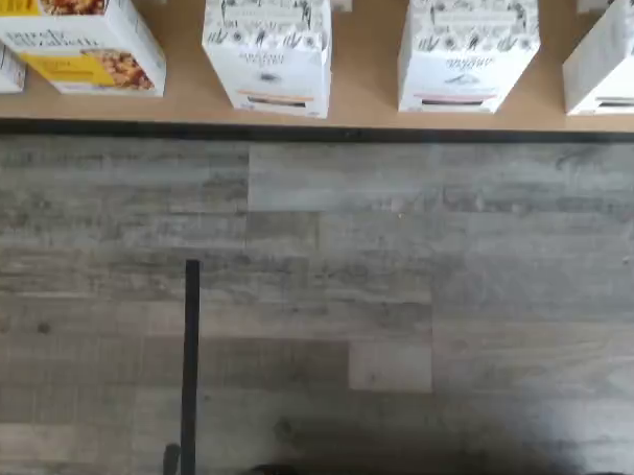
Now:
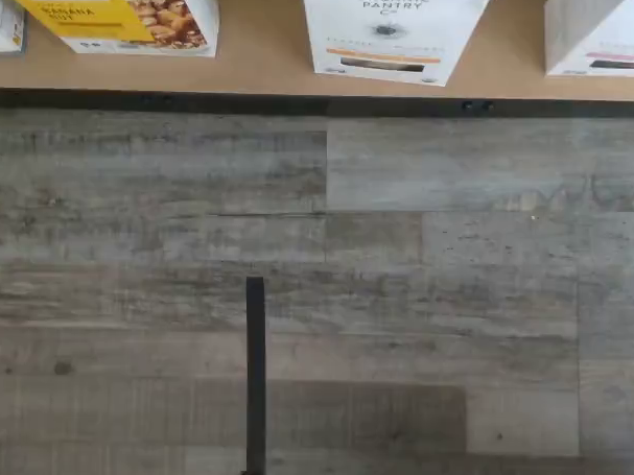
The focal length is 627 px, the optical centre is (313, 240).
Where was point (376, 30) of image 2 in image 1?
[261, 78]
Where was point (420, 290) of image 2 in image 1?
[316, 269]
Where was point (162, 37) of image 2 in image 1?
[121, 81]
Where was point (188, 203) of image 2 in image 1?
[144, 204]
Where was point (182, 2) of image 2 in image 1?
[131, 58]
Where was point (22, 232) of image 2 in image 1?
[18, 226]
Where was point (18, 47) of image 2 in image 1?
[20, 89]
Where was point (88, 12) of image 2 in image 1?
[68, 64]
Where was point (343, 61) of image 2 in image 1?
[249, 99]
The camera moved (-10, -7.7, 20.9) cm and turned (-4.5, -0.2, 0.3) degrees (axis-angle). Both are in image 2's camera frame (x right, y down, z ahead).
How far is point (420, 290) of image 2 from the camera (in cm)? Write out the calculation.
In image 1: (316, 269)
Lens distortion: small
With the camera's turn undone = (316, 269) rotated by (4.5, 0.2, -0.3) degrees = (318, 220)
Disparity in x = 318 - 420 = -102 px
Pixels from centre = 318 - 313 = 5 px
Depth = (focal length * move right - pixels from centre * move ahead) / disparity = (627 * (-10) - 5 * 20.9) / (-102) = (-6270 - 104.5) / (-102) = -6374.5 / (-102) = 62.5 cm
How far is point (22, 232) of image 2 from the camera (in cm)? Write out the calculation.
In image 1: (18, 226)
Lens distortion: small
With the camera's turn undone = (18, 226) rotated by (4.5, 0.2, -0.3) degrees = (19, 178)
Disparity in y = 178 - 232 = -54 px
Pixels from centre = 178 - 240 = -62 px
Depth = (focal length * move down - pixels from centre * move ahead) / disparity = (627 * (-7.7) - (-62) * 20.9) / (-54) = (-4827.9 - (-1295.8)) / (-54) = -3532.1 / (-54) = 65.4 cm
